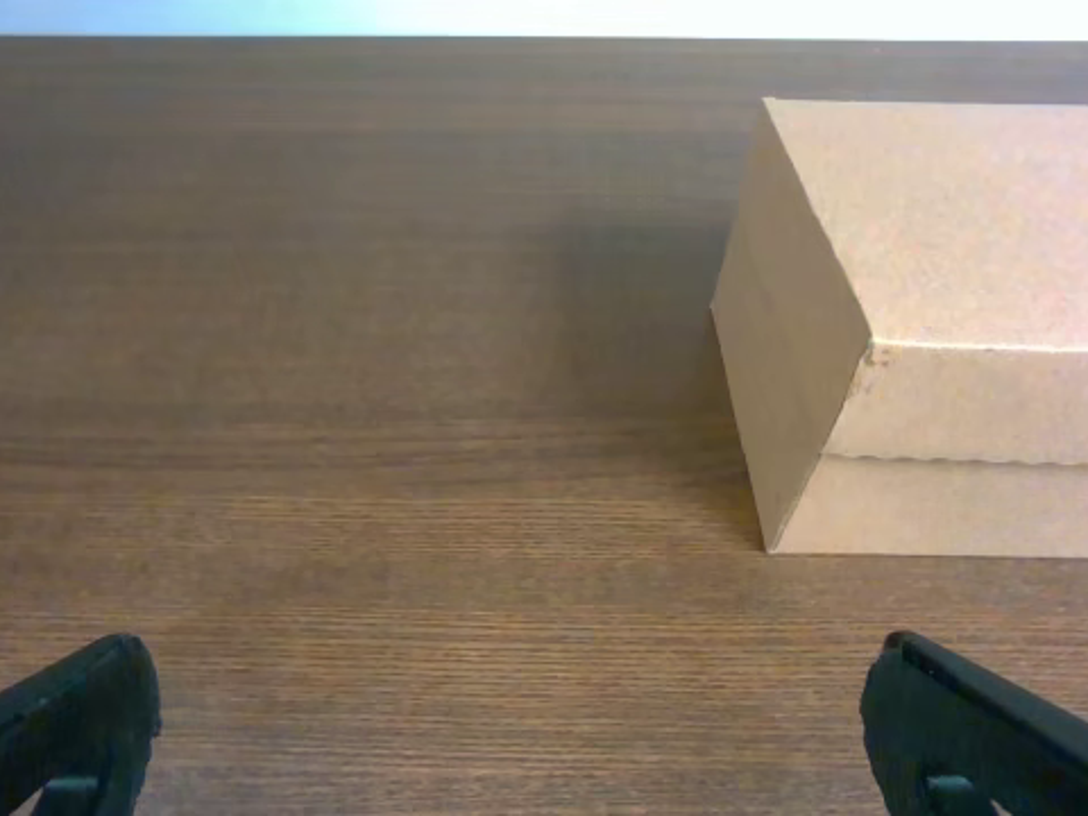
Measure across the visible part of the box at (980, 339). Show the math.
Physical size ≈ 15.8 cm
Opposite edges: (977, 553), (984, 106)
Size in the image = sqrt((984 - 977)^2 + (553 - 106)^2) = 447 px
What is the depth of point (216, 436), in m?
0.29
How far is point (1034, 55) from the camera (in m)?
0.54
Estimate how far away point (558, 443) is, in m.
0.29
